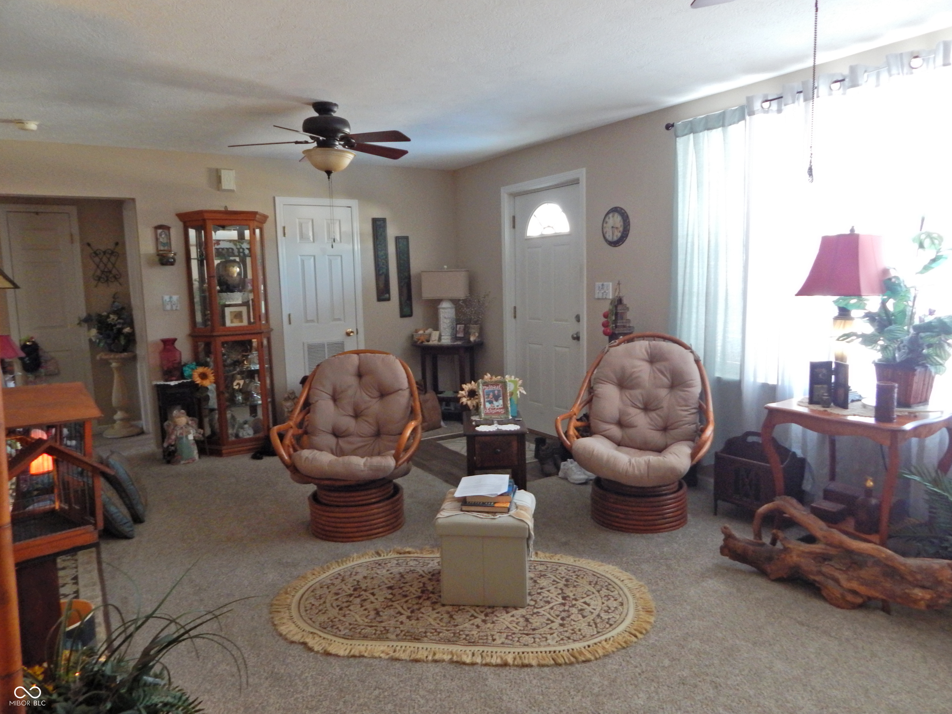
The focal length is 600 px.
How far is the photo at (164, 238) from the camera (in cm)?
467.6
